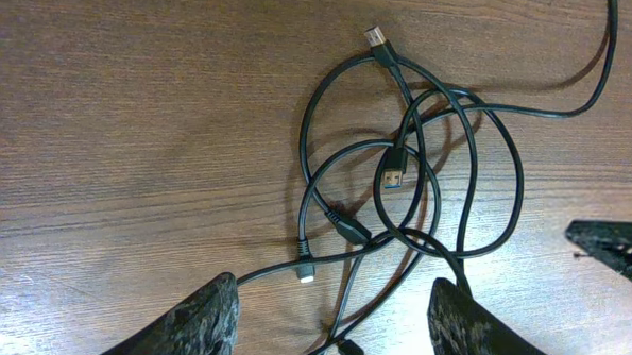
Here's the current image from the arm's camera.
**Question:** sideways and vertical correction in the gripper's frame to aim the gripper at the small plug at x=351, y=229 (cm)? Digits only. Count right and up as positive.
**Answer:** [1.0, -10.0]

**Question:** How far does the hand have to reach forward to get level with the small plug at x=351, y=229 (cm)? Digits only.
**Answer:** 17.0

